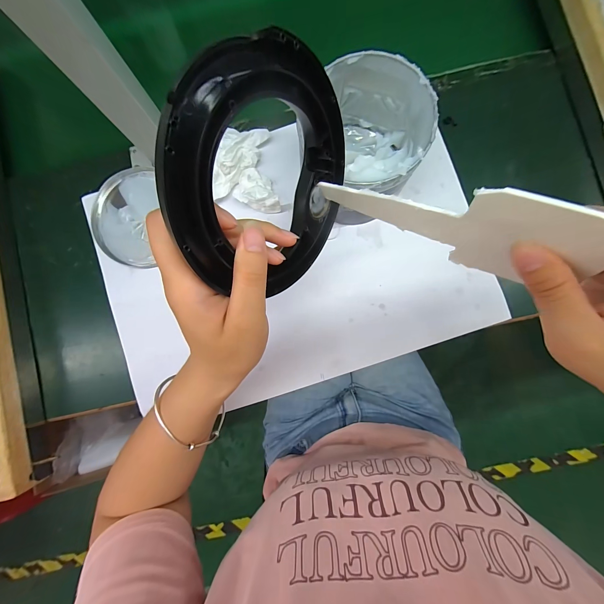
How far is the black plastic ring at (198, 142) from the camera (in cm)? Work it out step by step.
Edge pixels: (266, 27), (267, 296)
Actual size ~ 16.1 cm
Size in the image = sqrt((267 - 266)**2 + (296 - 27)**2) = 269 px
Focal length ~ 270 px
Distance from the camera = focal length * actual size / size in the image = 270 * 16.1 / 269 = 16.2 cm
